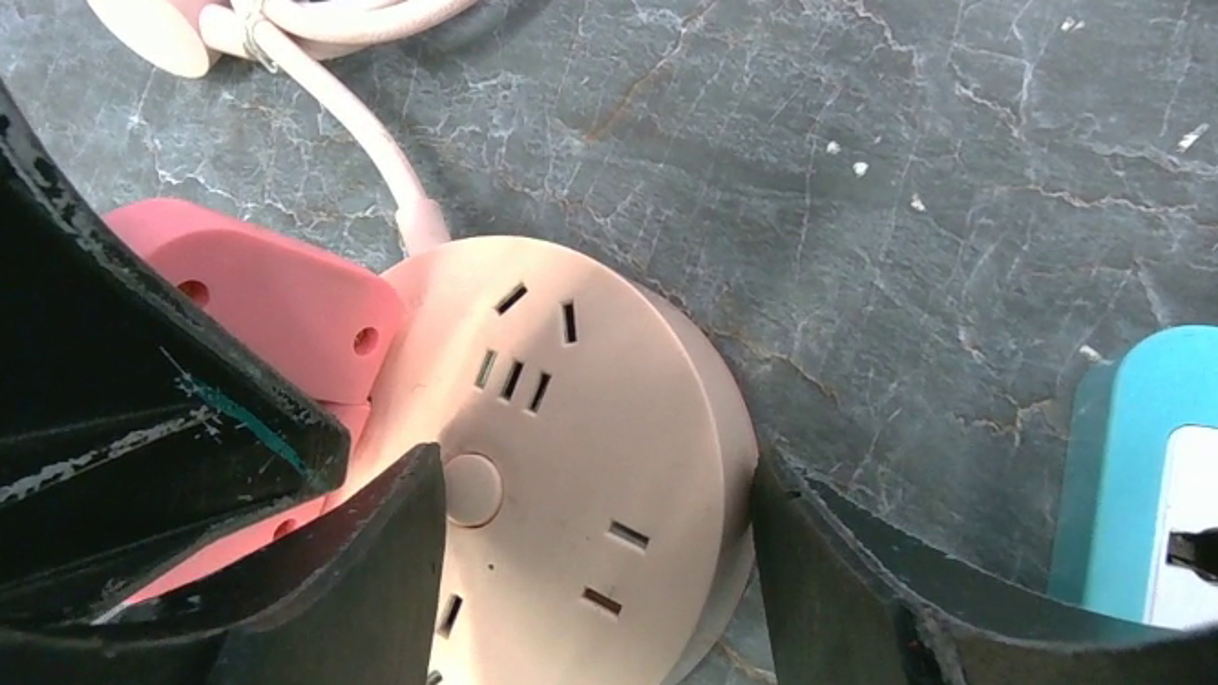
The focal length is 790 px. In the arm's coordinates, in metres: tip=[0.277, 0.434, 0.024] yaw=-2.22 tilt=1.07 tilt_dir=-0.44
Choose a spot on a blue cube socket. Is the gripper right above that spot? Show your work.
Blue cube socket: at (1204, 377)
Going straight down, the gripper lands at: (603, 460)
Offset right in the image ≈ 0.093 m
Offset up in the image ≈ 0.009 m
Image right, in the arm's axes = (cos(yaw), sin(yaw)) = (cos(-2.22), sin(-2.22)) = (-0.605, -0.797)
Image up, in the arm's axes = (-sin(yaw), cos(yaw)) = (0.797, -0.605)
Move = offset right * image right + offset up * image up = 0.093 * (-0.605, -0.797) + 0.009 * (0.797, -0.605) = (-0.049, -0.080) m
Target = tip + move = (0.277, 0.434) + (-0.049, -0.080) = (0.228, 0.354) m
Length of the move = sqrt((-0.049)^2 + (-0.080)^2) = 0.094 m
Lined up (within 0.02 m)? 0.094 >= 0.02, so no
